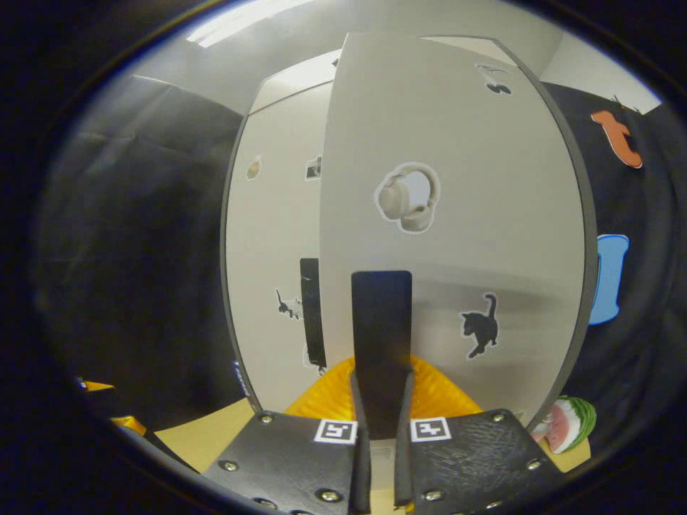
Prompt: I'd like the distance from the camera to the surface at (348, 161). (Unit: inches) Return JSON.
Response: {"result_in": 6.0}

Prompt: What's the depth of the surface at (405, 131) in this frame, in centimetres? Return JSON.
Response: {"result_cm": 14.0}

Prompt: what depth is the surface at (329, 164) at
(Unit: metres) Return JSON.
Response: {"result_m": 0.155}

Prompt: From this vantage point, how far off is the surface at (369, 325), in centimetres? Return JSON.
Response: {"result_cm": 11.6}

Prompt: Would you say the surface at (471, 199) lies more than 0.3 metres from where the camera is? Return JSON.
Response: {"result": false}

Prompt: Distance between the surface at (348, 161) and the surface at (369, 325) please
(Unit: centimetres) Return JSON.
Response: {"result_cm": 12.4}

